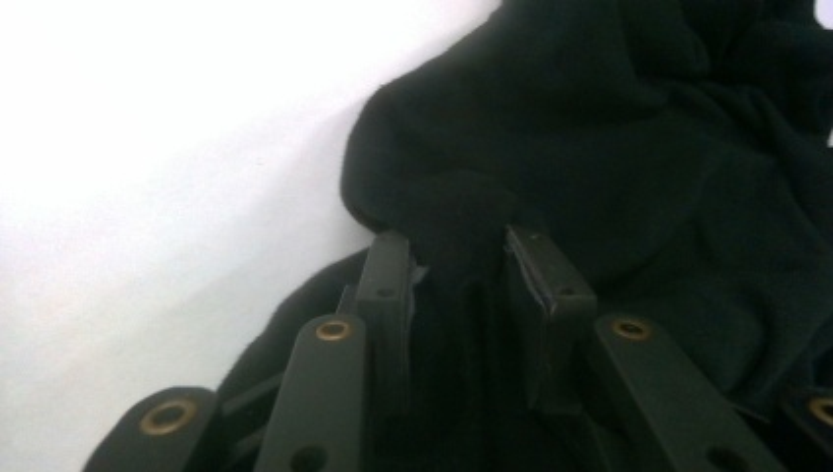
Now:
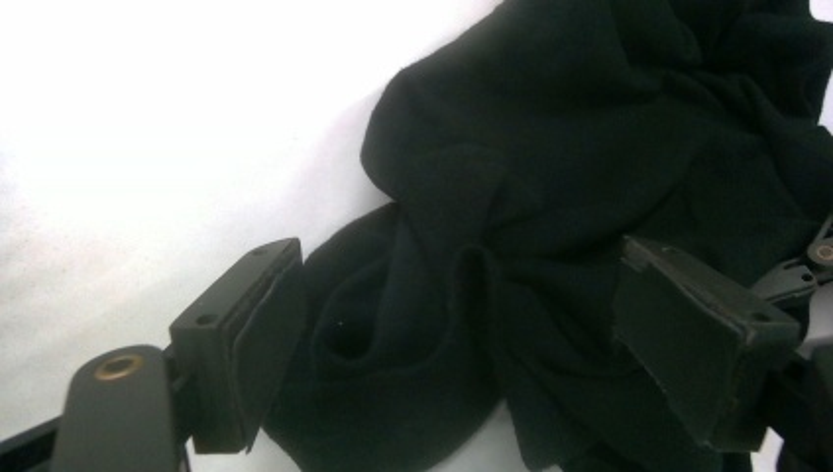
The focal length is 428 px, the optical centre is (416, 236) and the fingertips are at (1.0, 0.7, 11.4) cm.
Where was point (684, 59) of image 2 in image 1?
[692, 70]
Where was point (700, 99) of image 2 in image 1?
[709, 115]
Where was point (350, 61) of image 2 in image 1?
[323, 71]
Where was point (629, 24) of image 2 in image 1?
[637, 33]
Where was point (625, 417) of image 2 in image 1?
out of view
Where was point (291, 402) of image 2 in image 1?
out of view
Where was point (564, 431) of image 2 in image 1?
out of view
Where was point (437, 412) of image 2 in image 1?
out of view
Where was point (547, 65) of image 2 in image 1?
[547, 83]
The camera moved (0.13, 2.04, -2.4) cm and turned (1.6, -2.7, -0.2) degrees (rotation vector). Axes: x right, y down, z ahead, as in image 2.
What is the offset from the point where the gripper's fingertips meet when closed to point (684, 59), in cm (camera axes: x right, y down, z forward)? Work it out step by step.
Same point in image 1: (692, 70)
Lens distortion: small
Without the rotation = (692, 70) rotated by (-1.6, 2.7, 0.2) degrees = (719, 80)
Disparity in x = 719 - 684 = 35 px
Pixels from centre = 719 - 416 = 303 px
Depth = (focal length * move right - pixels from centre * move ahead) / disparity = (428 * 0.13 - 303 * (-2.4)) / 35 = (55.64 - (-727.2)) / 35 = 782.84 / 35 = 22.4 cm
Right of the camera ~ 14.2 cm
Down from the camera ~ -9.3 cm
From the fingertips = (right, down, depth) - fingertips = (14.2, -9.3, 22.4) - (1.0, 0.7, 11.4) = (13.2, -10.0, 11.0) cm
Between the fingers? no
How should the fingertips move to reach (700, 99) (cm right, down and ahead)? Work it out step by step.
Same point in image 1: (709, 115)
Lens distortion: small
Without the rotation = (709, 115) rotated by (-1.6, 2.7, 0.2) degrees = (738, 125)
Disparity in x = 738 - 700 = 38 px
Pixels from centre = 738 - 416 = 322 px
Depth = (focal length * move right - pixels from centre * move ahead) / disparity = (428 * 0.13 - 322 * (-2.4)) / 38 = (55.64 - (-772.8)) / 38 = 828.44 / 38 = 21.8 cm
Right of the camera ~ 14.6 cm
Down from the camera ~ -7.1 cm
From the fingertips = (right, down, depth) - fingertips = (14.6, -7.1, 21.8) - (1.0, 0.7, 11.4) = (13.6, -7.8, 10.4) cm
Between the fingers? no
